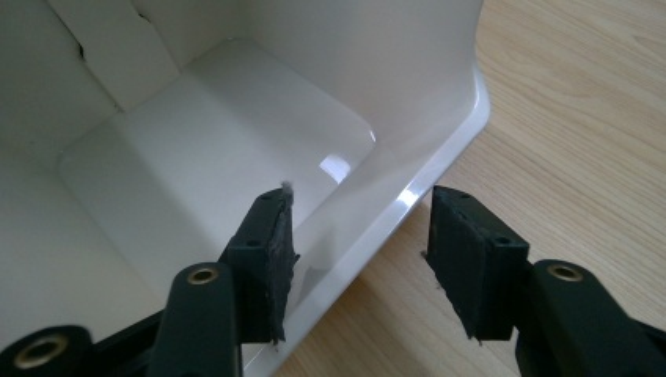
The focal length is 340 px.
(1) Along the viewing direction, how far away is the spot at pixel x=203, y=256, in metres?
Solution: Around 0.148 metres
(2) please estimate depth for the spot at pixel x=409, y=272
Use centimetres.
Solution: Around 14.5 centimetres
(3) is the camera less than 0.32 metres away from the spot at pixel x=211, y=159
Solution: Yes
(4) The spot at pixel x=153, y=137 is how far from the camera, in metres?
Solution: Around 0.183 metres
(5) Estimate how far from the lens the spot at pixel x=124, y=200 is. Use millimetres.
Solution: Around 167 millimetres
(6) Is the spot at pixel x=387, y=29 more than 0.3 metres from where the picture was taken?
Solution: No
